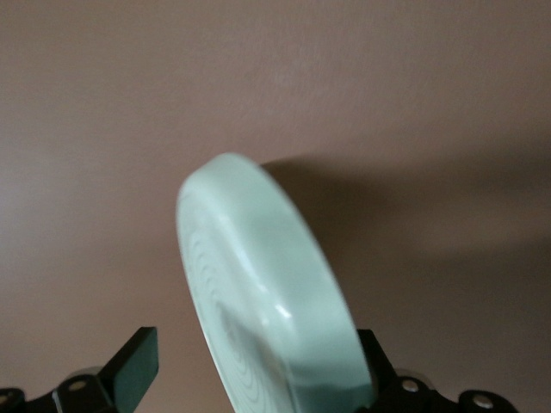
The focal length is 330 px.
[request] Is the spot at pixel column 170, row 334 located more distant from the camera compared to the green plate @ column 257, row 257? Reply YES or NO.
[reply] YES
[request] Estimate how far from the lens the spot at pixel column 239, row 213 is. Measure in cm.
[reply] ~11.5 cm
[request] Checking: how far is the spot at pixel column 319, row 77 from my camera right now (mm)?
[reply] ~199 mm
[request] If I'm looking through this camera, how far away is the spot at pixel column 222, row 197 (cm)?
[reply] ~12.0 cm
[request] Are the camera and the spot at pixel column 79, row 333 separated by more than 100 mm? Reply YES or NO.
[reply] YES
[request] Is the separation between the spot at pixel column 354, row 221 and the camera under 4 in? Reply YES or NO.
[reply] NO
